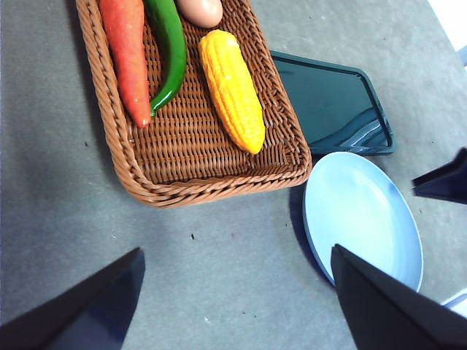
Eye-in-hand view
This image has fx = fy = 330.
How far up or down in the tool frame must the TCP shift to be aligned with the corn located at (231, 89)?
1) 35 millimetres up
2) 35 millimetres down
1
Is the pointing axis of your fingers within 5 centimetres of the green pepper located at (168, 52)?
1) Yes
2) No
2
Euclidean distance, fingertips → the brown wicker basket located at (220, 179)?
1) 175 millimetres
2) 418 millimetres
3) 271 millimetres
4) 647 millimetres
1
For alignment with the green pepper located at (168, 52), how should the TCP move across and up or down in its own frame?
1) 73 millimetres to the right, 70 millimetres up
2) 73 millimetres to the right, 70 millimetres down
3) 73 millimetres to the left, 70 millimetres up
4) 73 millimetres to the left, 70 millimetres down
3
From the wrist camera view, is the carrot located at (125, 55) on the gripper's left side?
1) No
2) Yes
2
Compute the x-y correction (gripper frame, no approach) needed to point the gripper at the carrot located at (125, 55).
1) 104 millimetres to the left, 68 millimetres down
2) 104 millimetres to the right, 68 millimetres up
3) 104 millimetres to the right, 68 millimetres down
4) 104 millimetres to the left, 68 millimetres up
4
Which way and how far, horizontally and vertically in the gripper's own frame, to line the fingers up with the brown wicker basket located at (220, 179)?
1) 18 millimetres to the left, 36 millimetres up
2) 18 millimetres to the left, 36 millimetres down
2
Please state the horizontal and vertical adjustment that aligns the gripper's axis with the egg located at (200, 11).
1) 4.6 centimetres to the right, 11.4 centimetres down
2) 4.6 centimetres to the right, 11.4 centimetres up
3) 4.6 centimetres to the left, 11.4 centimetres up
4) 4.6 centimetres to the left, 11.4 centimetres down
3
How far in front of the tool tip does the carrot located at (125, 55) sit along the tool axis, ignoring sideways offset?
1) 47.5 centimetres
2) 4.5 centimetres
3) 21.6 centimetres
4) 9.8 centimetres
3
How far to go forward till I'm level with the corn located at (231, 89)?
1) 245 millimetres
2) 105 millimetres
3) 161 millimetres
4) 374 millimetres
1
